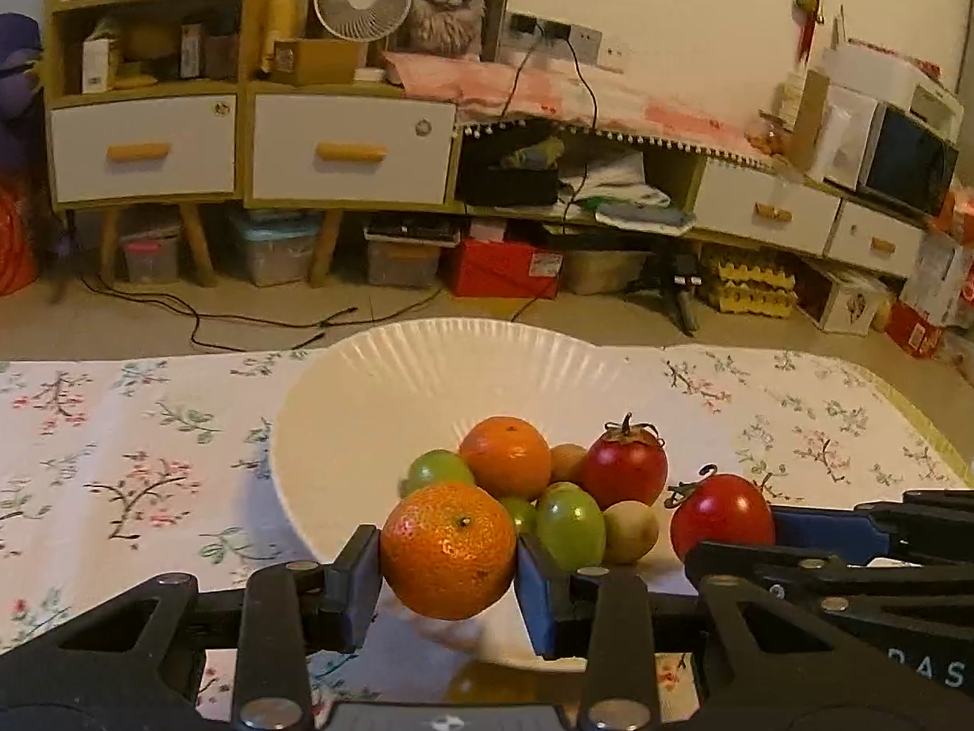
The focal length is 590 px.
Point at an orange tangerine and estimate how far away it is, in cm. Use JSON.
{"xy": [449, 550], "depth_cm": 13.5}
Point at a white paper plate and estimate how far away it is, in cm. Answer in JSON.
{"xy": [386, 372], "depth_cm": 28.5}
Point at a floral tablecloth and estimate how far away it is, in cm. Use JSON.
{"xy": [29, 467], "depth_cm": 23.7}
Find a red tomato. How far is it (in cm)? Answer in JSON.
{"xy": [625, 465], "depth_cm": 23.3}
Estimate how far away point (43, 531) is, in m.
0.210
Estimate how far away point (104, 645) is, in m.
0.074
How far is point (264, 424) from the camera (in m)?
0.290
